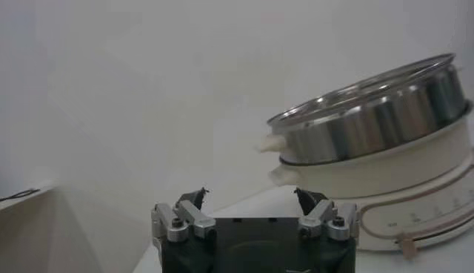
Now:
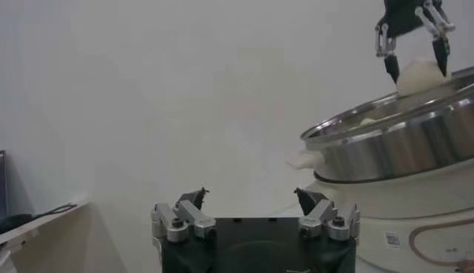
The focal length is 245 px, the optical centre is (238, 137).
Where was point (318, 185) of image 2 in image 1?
[282, 169]
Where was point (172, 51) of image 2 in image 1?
[144, 32]
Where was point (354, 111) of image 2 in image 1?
[319, 100]
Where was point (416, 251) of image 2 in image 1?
[363, 227]
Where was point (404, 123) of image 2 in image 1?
[359, 107]
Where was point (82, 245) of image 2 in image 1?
[46, 232]
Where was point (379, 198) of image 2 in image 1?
[335, 179]
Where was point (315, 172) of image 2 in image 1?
[280, 157]
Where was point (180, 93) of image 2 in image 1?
[152, 77]
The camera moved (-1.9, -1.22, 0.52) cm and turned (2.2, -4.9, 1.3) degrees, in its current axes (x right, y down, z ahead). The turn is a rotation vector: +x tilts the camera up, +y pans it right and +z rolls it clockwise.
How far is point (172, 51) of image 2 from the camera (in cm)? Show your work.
Match in image 1: (144, 32)
Lens distortion: small
Corrected for the turn = (144, 32) rotated by (-2.2, 4.9, -1.3) degrees = (166, 48)
Shift in x = 166 - 172 = -6 px, too small to triangulate
Estimated depth ≈ 70.7 cm
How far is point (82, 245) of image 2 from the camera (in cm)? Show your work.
Match in image 1: (46, 232)
Lens distortion: small
Corrected for the turn = (46, 232) rotated by (-2.2, 4.9, -1.3) degrees = (77, 241)
Shift in x = 77 - 82 = -5 px, too small to triangulate
Estimated depth ≈ 78.0 cm
